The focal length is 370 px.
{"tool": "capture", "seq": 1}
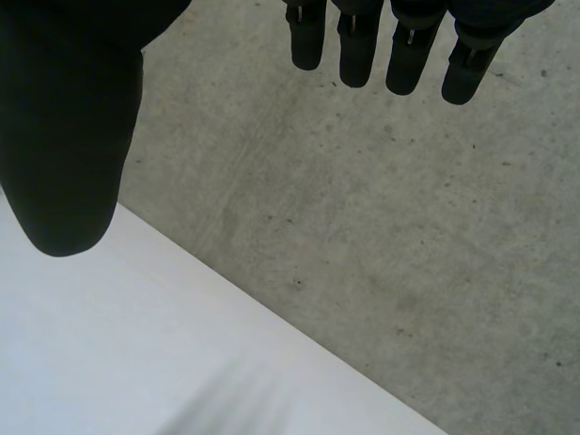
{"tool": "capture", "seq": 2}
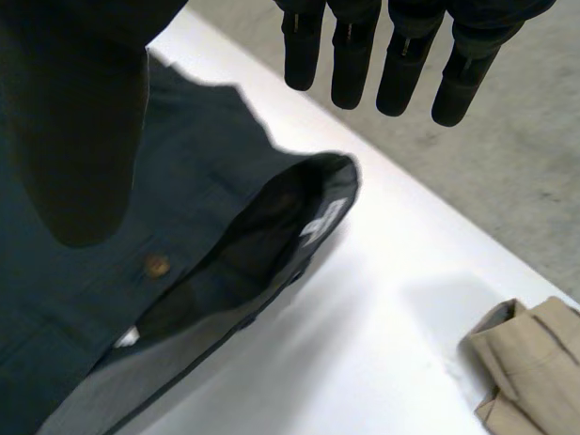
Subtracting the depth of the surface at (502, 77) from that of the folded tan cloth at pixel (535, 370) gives -28.3 centimetres.
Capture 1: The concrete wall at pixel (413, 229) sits 65.0 centimetres from the camera.
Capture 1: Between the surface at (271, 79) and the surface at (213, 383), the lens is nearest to the surface at (213, 383).
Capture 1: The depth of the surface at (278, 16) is 69.2 centimetres.
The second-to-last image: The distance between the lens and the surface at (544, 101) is 59.2 centimetres.
